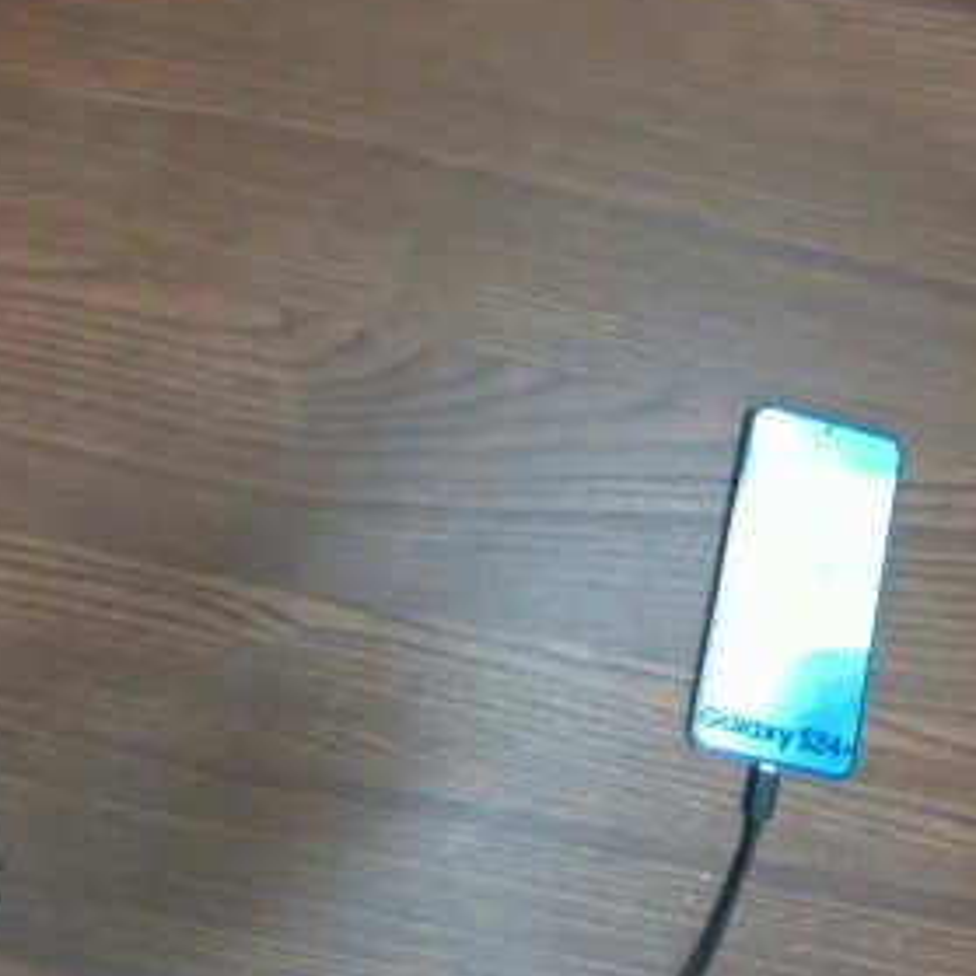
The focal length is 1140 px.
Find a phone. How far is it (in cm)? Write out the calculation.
Pixel: (785, 680)
Edge pixels: (769, 762), (835, 422)
Size in pixels = √((835 - 769)² + (762 - 422)²) = 346 px
Actual size ≈ 15.7 cm
Depth = focal length × actual size / size in pixels = 1140 × 15.7 / 346 = 51.7 cm
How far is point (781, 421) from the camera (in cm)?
53.1
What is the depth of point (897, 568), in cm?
53.1
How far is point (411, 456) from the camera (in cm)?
51.0
